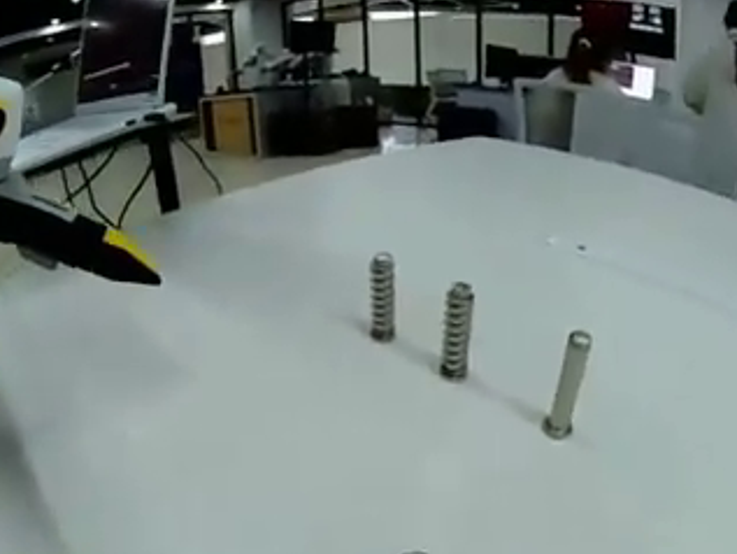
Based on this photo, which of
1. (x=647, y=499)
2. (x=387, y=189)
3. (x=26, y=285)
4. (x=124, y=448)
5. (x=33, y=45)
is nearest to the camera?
(x=647, y=499)

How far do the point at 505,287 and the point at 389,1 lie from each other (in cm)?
611.9

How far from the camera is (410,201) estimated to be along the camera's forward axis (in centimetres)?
63.8

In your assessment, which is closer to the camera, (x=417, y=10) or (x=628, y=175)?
(x=628, y=175)

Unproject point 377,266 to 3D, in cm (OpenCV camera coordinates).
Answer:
(0.6, -0.7, 30.6)

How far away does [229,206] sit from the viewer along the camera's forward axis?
0.665 meters

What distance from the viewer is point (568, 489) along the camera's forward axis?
0.672 feet

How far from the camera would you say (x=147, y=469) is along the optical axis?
0.723 ft

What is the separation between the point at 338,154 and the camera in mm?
4776

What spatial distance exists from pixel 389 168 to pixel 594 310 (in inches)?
20.82

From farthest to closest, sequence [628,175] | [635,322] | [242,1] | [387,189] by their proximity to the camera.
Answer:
1. [242,1]
2. [628,175]
3. [387,189]
4. [635,322]

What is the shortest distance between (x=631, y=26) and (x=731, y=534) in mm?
3466

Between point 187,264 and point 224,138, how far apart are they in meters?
4.913

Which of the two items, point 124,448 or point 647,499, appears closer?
point 647,499

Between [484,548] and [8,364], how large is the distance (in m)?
0.369

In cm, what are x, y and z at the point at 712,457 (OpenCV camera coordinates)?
(19.7, 9.0, 21.4)

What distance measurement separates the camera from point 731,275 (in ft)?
1.469

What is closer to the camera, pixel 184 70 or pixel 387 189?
pixel 387 189

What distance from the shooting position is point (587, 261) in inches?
18.12

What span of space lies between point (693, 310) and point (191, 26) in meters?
6.236

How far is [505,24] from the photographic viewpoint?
16.963 ft

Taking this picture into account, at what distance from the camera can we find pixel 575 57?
193.2 cm

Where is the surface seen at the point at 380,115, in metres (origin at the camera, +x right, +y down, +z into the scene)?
(0.148, -1.832, 5.356)
